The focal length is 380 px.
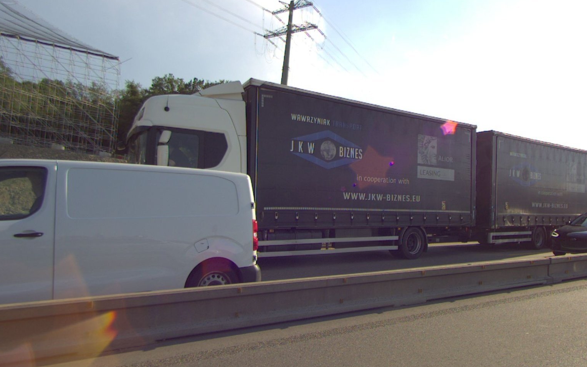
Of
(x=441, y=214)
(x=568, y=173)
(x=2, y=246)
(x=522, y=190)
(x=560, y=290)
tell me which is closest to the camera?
(x=2, y=246)

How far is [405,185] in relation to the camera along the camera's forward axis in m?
10.4

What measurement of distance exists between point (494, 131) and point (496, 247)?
3.97 meters

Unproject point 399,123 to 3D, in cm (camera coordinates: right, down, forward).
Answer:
(293, -160, 1040)

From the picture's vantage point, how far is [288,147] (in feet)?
28.3

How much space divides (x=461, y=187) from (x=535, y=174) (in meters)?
4.45

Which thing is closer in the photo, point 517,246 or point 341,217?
point 341,217

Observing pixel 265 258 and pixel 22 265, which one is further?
pixel 265 258

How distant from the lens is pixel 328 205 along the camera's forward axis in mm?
9234

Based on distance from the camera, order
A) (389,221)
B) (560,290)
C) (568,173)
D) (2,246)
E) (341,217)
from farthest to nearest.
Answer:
(568,173) → (389,221) → (341,217) → (560,290) → (2,246)

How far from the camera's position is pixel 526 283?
7.00m

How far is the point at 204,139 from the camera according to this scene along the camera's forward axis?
785 cm

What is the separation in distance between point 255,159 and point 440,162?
5.99m

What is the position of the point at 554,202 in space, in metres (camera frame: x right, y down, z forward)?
(10.39, 0.70, 14.52)

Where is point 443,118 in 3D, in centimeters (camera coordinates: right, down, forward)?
(453, -188, 1124)

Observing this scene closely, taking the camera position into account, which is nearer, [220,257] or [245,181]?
[220,257]

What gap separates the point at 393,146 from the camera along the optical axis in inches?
408

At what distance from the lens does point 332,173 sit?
9.39 meters

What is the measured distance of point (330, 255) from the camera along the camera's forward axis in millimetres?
10171

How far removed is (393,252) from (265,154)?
502 cm

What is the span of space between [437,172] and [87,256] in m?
9.52

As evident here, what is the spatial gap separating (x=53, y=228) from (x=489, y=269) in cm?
675

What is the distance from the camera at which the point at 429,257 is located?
10279 millimetres
